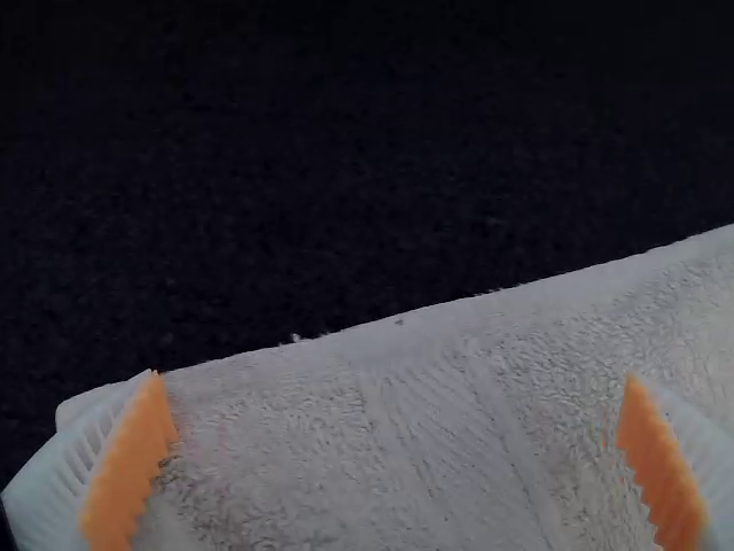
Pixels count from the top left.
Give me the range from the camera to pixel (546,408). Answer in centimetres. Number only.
12.8
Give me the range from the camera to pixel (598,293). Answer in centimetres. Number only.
14.0
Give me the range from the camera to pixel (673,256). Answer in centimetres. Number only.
14.9
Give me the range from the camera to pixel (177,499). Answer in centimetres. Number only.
10.5
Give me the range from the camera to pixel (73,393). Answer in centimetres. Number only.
10.5
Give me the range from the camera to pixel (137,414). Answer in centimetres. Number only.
9.7
